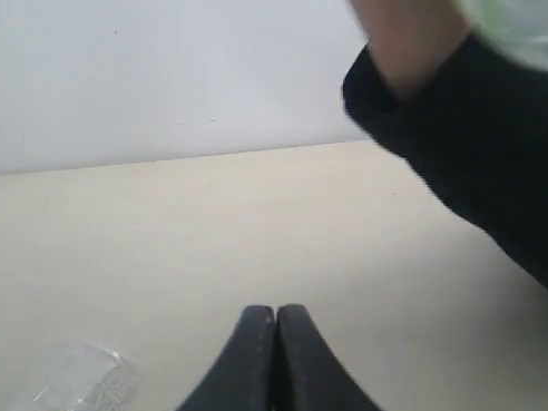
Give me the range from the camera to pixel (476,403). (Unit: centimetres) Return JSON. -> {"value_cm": 32.9}
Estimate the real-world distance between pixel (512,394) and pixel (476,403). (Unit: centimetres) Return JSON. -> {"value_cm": 2.3}
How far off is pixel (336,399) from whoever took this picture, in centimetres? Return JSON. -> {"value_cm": 8.0}
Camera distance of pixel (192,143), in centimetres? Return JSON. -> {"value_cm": 69.1}
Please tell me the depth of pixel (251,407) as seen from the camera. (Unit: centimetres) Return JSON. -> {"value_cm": 7.8}
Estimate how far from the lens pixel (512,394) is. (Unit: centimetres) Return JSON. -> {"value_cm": 33.1}
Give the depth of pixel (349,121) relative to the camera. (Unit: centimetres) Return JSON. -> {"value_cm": 67.2}
